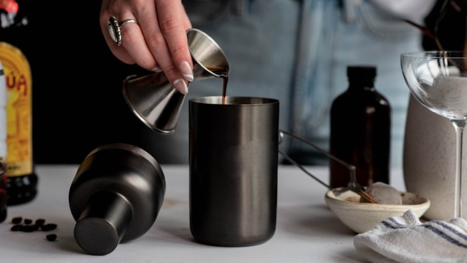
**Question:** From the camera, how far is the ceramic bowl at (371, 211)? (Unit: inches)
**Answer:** The camera is 37.3 in from the ceramic bowl at (371, 211).

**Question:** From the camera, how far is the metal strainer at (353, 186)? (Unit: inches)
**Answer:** The camera is 39.4 in from the metal strainer at (353, 186).

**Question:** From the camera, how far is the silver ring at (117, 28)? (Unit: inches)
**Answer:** The camera is 38.9 in from the silver ring at (117, 28).

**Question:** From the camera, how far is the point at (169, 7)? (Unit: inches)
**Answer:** The camera is 39.3 in from the point at (169, 7).

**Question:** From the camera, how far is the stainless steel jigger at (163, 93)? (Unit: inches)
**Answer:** The camera is 38.5 in from the stainless steel jigger at (163, 93).

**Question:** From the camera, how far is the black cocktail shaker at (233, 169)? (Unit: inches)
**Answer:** The camera is 35.7 in from the black cocktail shaker at (233, 169).

